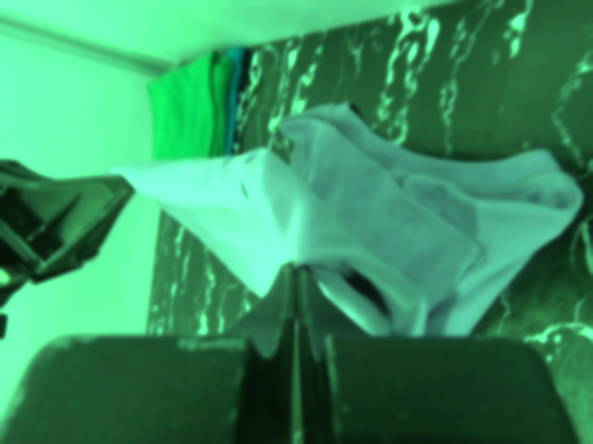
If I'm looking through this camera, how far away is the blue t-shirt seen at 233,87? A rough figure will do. 49 centimeters
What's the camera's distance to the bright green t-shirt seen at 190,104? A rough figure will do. 54 centimeters
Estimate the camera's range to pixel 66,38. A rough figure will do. 57 centimeters
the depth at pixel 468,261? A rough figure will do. 23 centimeters
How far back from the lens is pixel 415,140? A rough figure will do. 29 centimeters
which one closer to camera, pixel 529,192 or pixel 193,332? pixel 529,192
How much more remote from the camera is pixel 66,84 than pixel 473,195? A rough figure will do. 36 centimeters
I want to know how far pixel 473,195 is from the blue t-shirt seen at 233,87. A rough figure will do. 37 centimeters
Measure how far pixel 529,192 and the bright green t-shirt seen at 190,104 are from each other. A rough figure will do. 47 centimeters
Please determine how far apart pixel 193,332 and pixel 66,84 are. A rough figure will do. 47 centimeters
